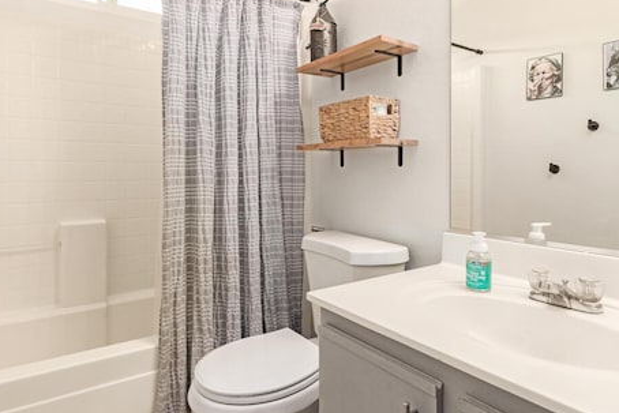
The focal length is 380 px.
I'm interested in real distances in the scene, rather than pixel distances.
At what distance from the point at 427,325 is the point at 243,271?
1.09 meters

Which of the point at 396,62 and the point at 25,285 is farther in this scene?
the point at 25,285

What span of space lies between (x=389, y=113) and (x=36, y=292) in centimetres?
206

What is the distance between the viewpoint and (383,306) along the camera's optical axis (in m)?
0.90

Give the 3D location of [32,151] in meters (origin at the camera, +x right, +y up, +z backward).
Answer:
(-1.49, 0.30, -2.06)

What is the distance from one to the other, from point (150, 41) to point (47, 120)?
2.47 ft

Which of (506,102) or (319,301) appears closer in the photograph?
(319,301)

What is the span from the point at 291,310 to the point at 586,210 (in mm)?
1288

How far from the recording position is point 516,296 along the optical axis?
3.24 ft

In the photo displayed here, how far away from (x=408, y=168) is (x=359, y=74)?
0.50 metres

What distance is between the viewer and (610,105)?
0.92 meters

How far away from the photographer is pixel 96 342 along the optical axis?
7.16 ft

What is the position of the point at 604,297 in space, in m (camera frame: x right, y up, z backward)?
(0.72, -0.22, -0.95)

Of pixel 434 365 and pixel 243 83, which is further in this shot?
pixel 243 83

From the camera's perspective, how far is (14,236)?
205cm

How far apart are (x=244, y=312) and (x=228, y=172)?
2.07 feet

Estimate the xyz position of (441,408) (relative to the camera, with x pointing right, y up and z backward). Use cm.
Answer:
(24, -36, -72)

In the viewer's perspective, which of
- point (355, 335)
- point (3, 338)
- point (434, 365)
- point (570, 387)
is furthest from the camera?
point (3, 338)

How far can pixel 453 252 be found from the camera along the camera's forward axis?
4.16ft

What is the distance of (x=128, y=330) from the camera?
2.33 metres

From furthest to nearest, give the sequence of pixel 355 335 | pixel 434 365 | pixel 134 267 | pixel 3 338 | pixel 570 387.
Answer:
pixel 134 267 > pixel 3 338 > pixel 355 335 > pixel 434 365 > pixel 570 387

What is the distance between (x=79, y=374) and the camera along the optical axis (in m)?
1.46

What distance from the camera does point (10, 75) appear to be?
6.47ft
